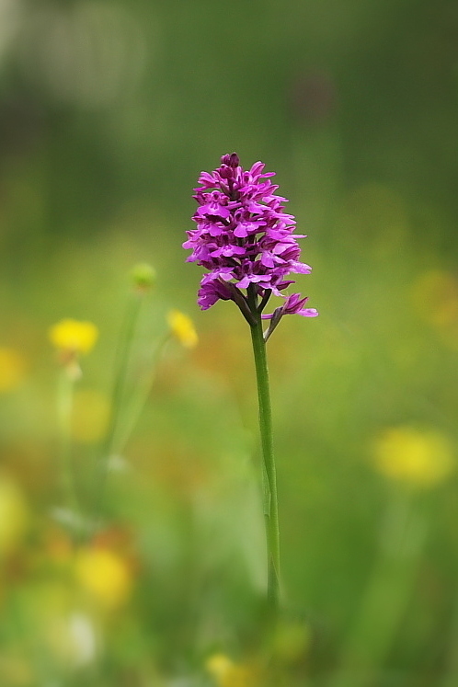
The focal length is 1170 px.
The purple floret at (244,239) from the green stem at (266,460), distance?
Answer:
~76 millimeters
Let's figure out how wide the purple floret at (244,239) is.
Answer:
~39 millimeters
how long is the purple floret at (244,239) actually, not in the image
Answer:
~58 millimeters
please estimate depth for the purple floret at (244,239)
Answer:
~406 millimeters
